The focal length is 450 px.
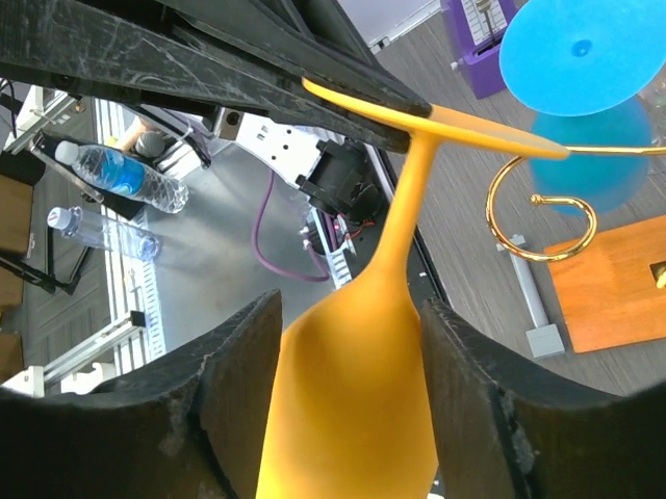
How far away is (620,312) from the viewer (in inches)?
17.46

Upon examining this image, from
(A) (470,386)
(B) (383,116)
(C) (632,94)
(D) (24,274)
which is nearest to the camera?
(A) (470,386)

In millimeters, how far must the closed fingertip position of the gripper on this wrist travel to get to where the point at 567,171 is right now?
229

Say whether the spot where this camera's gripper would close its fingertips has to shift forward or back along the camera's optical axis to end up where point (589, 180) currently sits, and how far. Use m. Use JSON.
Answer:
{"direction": "forward", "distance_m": 0.152}

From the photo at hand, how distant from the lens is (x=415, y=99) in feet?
0.394

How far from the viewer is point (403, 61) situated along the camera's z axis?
2.260 ft

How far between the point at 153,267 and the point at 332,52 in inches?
31.84

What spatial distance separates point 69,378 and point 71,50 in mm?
853

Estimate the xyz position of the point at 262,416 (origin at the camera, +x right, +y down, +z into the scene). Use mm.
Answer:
(-18, 43, 117)

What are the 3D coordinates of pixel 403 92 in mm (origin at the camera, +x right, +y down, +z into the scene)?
(19, -42, 120)

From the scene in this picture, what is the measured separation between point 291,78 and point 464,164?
511 mm

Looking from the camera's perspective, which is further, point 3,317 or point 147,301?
point 3,317

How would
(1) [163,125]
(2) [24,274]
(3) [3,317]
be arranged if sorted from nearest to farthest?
(1) [163,125] < (2) [24,274] < (3) [3,317]

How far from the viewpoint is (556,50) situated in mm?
214

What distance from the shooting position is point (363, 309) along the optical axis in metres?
0.136

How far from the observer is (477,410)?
73mm

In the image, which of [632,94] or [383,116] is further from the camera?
[632,94]

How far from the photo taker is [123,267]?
2.911 feet

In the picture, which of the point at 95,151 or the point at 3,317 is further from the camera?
the point at 3,317

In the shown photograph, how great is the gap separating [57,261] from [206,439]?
109.64 inches

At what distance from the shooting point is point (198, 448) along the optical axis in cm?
7.0

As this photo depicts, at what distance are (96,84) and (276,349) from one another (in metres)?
0.100

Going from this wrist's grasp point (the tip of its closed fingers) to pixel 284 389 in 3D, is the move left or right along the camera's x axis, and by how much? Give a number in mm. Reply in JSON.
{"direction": "left", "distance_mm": 20}

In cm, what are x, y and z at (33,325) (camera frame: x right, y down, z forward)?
(-155.9, 40.0, 241.1)

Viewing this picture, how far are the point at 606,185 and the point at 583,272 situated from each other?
0.195 m

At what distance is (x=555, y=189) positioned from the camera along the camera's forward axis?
32.2 cm

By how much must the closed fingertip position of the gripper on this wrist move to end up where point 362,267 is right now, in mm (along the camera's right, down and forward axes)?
(37, 8, 472)
